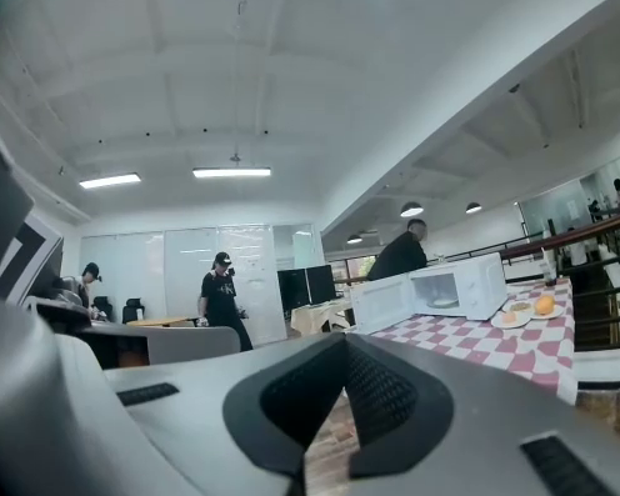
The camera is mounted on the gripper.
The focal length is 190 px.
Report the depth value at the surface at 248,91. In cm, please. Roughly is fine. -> 217 cm
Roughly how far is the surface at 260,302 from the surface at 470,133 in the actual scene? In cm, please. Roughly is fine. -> 530 cm
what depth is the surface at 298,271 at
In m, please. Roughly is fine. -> 2.38 m
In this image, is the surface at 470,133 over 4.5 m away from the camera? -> no
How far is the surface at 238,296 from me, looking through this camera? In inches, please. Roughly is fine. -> 140 in
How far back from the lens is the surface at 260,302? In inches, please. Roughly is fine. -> 143 in
